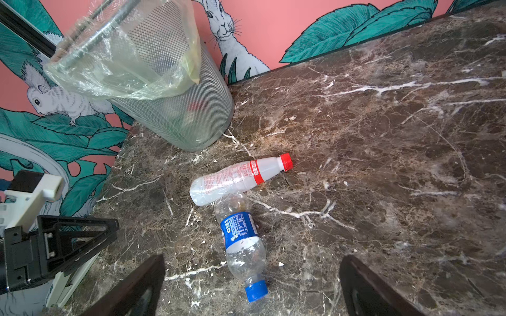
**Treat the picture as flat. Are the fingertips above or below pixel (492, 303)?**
above

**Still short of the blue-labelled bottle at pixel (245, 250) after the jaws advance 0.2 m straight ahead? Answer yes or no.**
no

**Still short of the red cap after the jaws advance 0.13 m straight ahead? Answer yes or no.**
yes

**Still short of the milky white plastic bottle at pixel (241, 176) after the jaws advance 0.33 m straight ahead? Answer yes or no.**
no

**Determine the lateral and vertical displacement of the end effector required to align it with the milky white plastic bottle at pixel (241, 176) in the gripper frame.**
0.01 m left, then 0.08 m down

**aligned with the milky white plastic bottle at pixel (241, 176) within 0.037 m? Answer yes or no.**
no

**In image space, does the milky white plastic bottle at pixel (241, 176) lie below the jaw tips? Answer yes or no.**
no

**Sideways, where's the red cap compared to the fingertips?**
0.07 m right

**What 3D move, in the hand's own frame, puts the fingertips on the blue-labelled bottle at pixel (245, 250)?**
0.01 m left, then 0.14 m down, then 0.12 m forward

